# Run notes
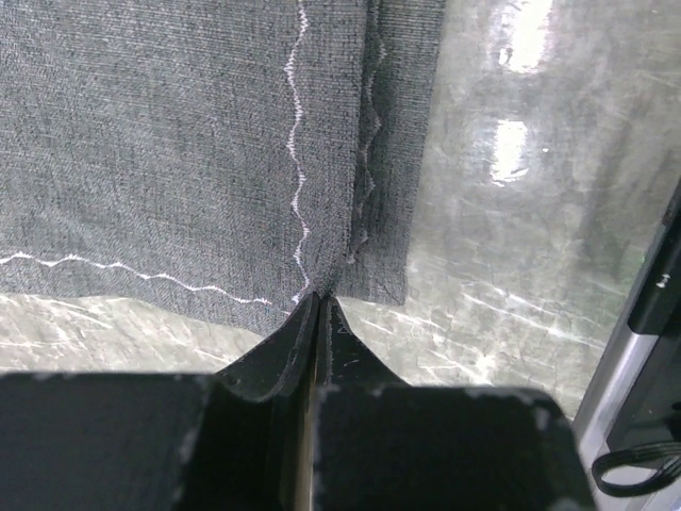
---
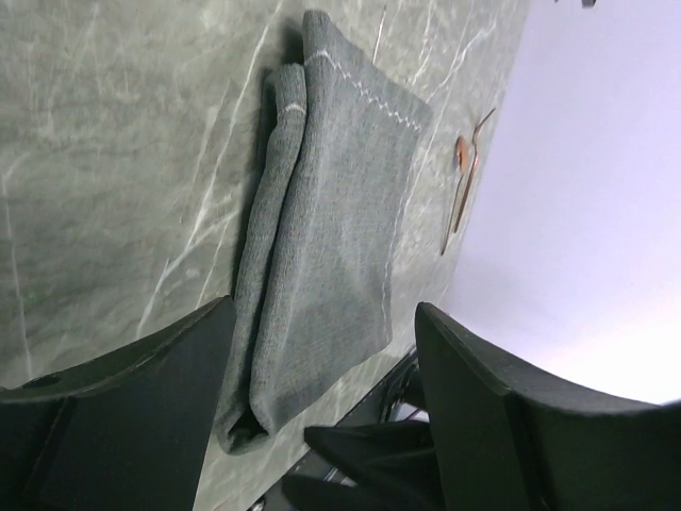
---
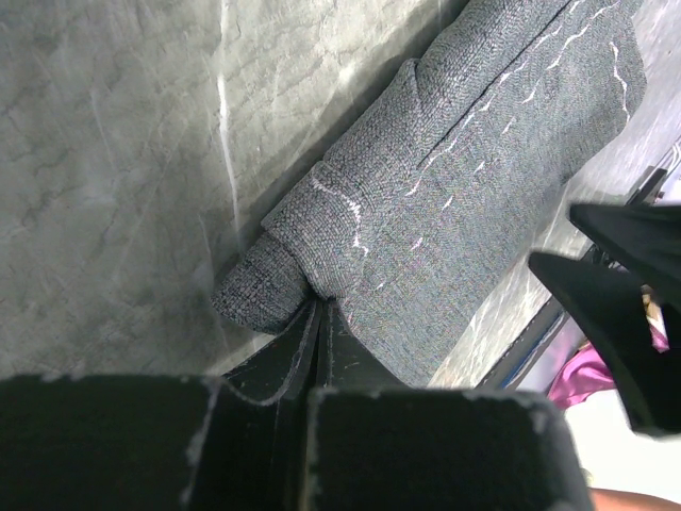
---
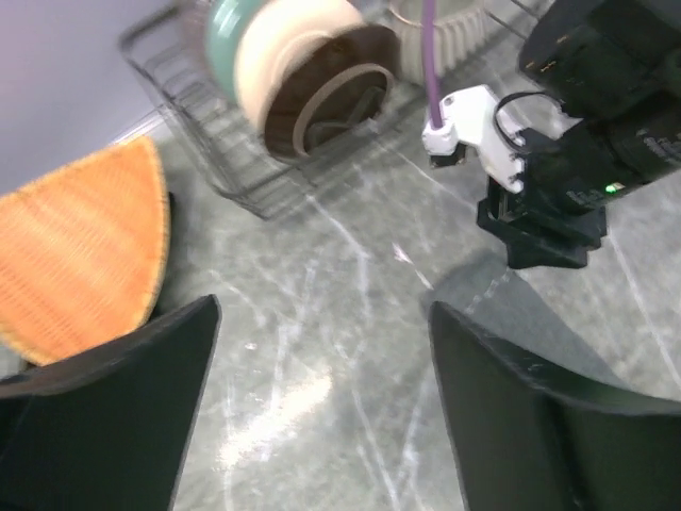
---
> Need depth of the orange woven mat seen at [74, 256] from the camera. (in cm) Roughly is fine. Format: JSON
{"value_cm": 42}
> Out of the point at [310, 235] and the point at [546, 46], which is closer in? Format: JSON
{"value": "point at [546, 46]"}
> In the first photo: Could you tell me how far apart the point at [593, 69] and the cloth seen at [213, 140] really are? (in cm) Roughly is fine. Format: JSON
{"value_cm": 13}
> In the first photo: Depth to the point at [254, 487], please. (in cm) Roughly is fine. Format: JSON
{"value_cm": 6}
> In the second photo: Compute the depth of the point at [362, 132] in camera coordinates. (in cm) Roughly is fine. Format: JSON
{"value_cm": 31}
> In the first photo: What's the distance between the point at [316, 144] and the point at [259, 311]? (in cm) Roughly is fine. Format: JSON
{"value_cm": 9}
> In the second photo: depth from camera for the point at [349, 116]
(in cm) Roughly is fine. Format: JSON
{"value_cm": 27}
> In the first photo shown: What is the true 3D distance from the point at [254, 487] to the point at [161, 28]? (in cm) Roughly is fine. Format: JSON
{"value_cm": 14}
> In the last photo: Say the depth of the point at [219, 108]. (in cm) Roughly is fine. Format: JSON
{"value_cm": 50}
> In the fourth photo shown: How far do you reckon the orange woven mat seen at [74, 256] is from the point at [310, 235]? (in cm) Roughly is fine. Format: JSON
{"value_cm": 24}
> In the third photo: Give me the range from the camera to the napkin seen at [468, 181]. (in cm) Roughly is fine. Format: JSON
{"value_cm": 19}
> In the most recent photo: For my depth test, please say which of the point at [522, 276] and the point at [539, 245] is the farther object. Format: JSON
{"value": "point at [522, 276]"}
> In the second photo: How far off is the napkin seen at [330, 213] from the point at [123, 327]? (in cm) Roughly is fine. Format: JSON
{"value_cm": 16}
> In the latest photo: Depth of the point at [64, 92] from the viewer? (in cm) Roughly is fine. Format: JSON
{"value_cm": 42}
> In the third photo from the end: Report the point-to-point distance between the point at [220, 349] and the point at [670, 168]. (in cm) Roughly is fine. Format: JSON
{"value_cm": 89}
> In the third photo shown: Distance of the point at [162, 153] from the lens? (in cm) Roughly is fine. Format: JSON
{"value_cm": 10}
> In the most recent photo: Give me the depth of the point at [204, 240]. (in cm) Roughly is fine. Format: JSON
{"value_cm": 45}
